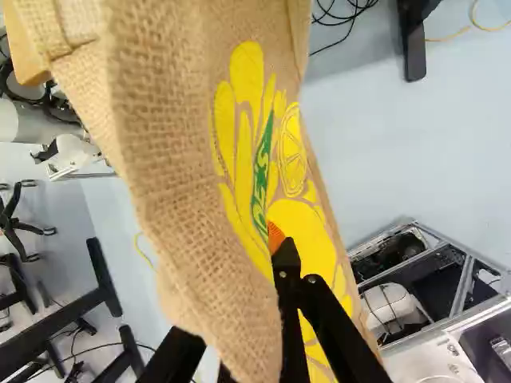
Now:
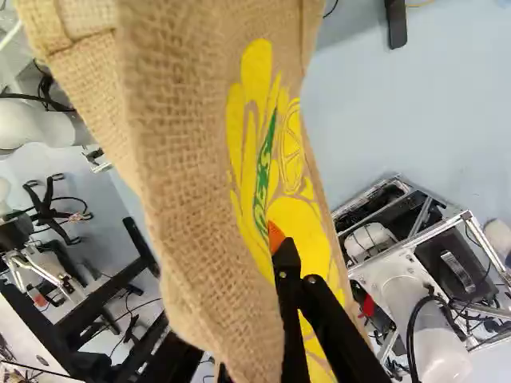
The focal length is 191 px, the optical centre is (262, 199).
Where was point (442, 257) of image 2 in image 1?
[495, 348]
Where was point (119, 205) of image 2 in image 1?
[86, 222]
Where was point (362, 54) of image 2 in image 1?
[375, 84]
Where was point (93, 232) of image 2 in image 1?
[53, 251]
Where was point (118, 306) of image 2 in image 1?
[66, 344]
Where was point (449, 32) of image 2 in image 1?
[472, 69]
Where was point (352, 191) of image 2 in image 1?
[358, 235]
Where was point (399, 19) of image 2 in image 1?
[418, 50]
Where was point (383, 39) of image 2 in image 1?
[399, 70]
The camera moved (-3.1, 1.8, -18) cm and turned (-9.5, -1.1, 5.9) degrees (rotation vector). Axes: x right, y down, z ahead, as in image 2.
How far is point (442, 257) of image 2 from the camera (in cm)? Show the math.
Same point in image 1: (495, 348)
Lens distortion: too large to triangulate
Depth ≈ 58.8 cm
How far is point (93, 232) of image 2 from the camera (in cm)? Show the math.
Same point in image 1: (53, 251)
Lens distortion: too large to triangulate
Depth ≈ 171.6 cm
